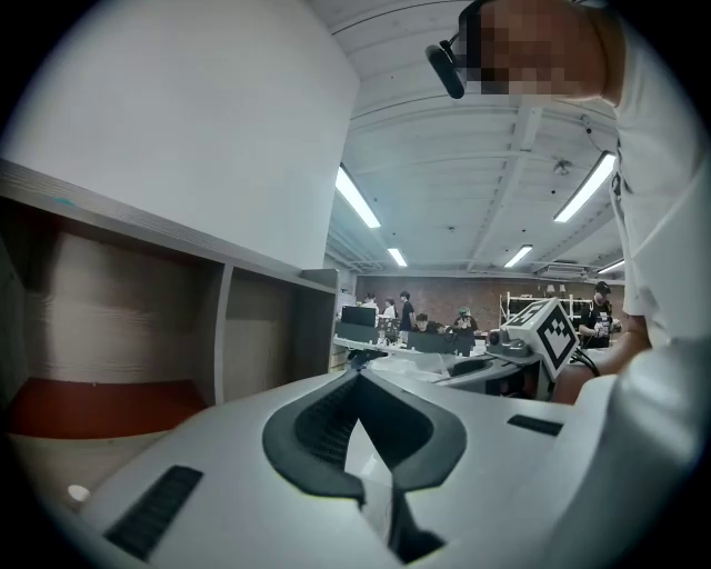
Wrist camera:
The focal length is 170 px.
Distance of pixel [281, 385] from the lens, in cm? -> 39.5 centimeters.
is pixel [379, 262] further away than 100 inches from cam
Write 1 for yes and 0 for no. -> 1
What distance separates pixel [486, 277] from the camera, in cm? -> 368.8 centimeters.
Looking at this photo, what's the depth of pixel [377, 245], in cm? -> 397.1 centimeters.
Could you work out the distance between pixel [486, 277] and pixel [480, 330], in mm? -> 1380 millimeters.
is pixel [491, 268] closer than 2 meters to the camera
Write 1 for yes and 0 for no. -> 0
